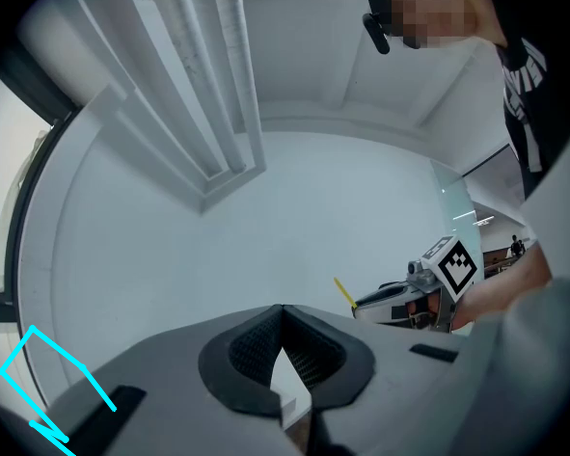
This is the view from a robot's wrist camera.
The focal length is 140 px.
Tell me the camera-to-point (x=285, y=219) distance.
109.6 cm.
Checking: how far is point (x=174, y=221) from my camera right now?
80.4 cm.
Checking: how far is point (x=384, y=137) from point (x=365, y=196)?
129.7 cm.
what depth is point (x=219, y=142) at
89.6 cm.
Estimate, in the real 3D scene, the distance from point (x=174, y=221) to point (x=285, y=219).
77.5 cm.
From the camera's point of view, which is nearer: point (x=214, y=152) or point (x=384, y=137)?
Point (x=214, y=152).
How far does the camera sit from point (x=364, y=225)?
107.6 cm.
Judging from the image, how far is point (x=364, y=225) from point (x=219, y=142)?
124.7 cm.
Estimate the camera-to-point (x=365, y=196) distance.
114.7 cm.
